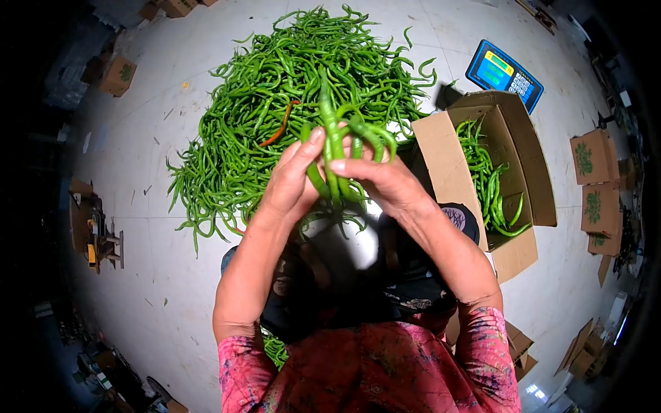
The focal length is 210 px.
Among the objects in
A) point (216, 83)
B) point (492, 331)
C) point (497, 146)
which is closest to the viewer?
point (492, 331)

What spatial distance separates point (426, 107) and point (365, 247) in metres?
0.619

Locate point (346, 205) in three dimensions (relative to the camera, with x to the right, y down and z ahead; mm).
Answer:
(34, -9, 737)

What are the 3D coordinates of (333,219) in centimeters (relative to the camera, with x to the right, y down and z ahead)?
(-1.3, 3.8, 74.1)

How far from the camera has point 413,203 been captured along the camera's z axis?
24.1 cm

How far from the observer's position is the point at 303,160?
9.04 inches

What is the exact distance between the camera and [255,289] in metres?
0.276

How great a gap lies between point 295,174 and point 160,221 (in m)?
1.019

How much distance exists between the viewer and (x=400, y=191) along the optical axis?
0.756 feet

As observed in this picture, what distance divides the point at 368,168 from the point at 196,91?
3.746 feet

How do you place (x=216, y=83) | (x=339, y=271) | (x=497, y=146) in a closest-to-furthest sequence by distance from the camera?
(x=497, y=146), (x=339, y=271), (x=216, y=83)

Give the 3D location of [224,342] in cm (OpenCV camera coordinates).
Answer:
(-17.1, 20.5, 24.2)

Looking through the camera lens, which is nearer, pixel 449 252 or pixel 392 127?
pixel 449 252

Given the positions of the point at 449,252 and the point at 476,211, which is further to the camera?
the point at 476,211

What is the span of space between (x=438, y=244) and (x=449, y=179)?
0.241 metres

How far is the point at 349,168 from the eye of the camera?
232mm

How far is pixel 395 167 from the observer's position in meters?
0.230

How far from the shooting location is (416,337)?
294 mm

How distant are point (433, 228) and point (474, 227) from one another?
0.394 ft

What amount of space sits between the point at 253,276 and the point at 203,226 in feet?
2.172

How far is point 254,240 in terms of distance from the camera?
0.852ft

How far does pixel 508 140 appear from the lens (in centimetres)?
42.2

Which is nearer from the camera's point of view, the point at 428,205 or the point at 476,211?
the point at 428,205
